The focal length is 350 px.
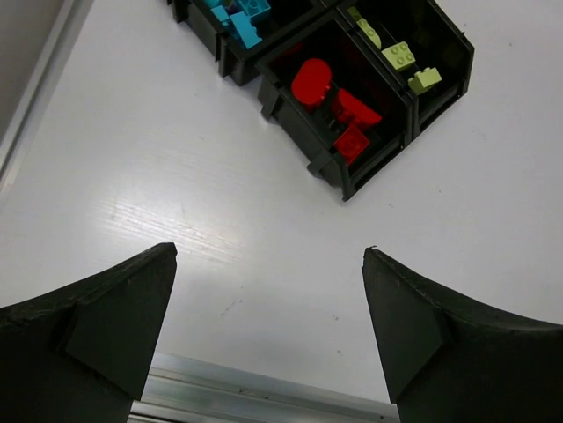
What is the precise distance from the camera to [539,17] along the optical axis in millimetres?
552

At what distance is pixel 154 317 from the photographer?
0.414 ft

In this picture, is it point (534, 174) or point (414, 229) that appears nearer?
point (414, 229)

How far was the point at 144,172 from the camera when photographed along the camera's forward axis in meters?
0.398

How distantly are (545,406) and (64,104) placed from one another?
0.472 metres

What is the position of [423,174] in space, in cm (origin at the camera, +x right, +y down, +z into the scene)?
(19.3, -5.4, 46.8)

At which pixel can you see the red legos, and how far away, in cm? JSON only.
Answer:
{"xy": [355, 108], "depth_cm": 42.4}

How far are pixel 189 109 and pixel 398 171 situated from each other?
28.0cm

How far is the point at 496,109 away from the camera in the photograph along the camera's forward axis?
50.9cm

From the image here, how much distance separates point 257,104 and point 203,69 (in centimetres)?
7.9

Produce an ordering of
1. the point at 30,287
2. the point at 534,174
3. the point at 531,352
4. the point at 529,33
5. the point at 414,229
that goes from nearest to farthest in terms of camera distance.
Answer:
the point at 531,352
the point at 30,287
the point at 414,229
the point at 534,174
the point at 529,33

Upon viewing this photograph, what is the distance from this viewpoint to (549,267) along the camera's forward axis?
486 millimetres

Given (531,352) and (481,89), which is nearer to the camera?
(531,352)

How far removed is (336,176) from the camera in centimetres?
39.3

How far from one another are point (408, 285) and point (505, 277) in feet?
1.531

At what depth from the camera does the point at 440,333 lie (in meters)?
0.076

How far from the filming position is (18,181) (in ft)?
1.218

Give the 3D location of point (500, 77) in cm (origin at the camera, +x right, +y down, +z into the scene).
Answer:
(33.2, -20.7, 51.9)
